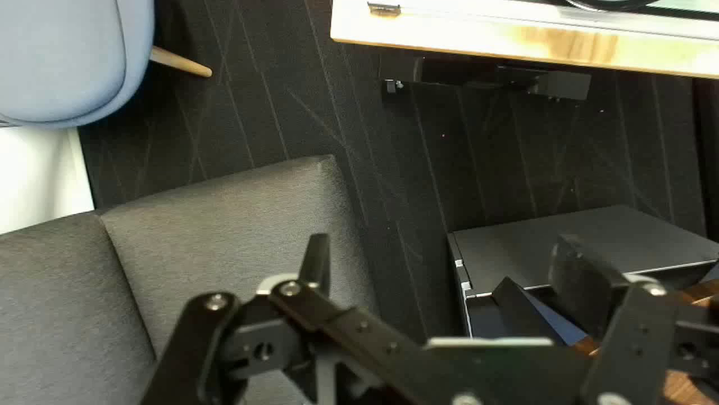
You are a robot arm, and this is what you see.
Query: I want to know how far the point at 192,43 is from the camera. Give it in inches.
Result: about 58.6 inches
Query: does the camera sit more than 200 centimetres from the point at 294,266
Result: no
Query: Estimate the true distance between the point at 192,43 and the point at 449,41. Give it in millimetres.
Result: about 1246 millimetres
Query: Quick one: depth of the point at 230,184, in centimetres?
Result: about 116.2 centimetres
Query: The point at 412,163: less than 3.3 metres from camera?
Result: yes
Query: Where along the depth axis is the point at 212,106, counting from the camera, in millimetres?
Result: about 1525 millimetres
